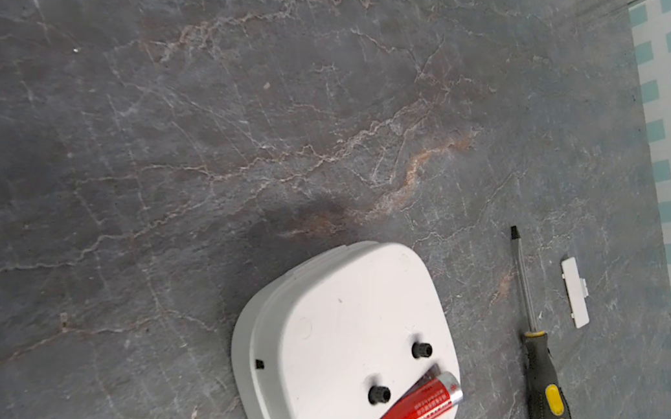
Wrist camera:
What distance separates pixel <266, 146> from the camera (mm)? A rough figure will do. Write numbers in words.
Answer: two hundred two millimetres
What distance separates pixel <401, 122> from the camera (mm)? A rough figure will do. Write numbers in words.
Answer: two hundred sixty-three millimetres
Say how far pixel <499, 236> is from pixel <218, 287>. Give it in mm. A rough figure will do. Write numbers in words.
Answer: two hundred fourteen millimetres
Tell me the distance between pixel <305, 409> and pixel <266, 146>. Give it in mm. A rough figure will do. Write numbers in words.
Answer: one hundred eight millimetres
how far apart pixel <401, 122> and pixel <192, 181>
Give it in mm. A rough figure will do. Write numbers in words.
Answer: one hundred thirty-four millimetres
